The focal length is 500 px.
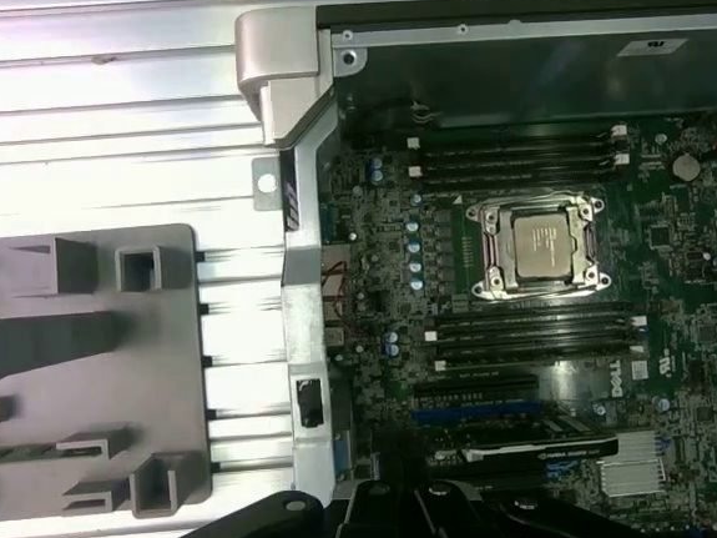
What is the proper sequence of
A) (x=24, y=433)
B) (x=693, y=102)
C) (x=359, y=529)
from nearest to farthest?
(x=359, y=529)
(x=693, y=102)
(x=24, y=433)

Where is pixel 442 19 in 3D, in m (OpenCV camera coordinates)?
(0.036, -0.108, 0.212)

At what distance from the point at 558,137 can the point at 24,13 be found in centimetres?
42.0

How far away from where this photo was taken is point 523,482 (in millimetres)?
351

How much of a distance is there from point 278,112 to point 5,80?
0.303 meters

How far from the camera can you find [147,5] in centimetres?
38.4

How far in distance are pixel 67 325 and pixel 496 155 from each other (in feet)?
1.018

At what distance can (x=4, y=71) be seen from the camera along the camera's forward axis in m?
0.383

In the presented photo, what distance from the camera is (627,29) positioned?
0.215 meters

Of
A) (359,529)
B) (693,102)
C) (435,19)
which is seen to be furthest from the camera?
(693,102)

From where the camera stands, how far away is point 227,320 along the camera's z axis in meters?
0.375

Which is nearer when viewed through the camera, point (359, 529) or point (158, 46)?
point (359, 529)

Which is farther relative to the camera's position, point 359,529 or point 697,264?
point 697,264

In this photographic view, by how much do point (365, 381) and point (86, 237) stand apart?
23.4 cm

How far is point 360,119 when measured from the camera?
32.7 cm

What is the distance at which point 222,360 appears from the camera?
375 millimetres

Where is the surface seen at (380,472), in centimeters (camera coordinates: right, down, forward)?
(0.6, 5.7, 13.8)

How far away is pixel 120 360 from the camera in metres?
0.367

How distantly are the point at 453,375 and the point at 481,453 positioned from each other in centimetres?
7.6

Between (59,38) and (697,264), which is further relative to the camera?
(59,38)

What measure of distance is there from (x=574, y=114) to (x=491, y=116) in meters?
0.059

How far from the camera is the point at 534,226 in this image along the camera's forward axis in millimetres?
351

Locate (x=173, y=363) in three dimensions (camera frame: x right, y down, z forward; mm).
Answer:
(-137, 70, 368)
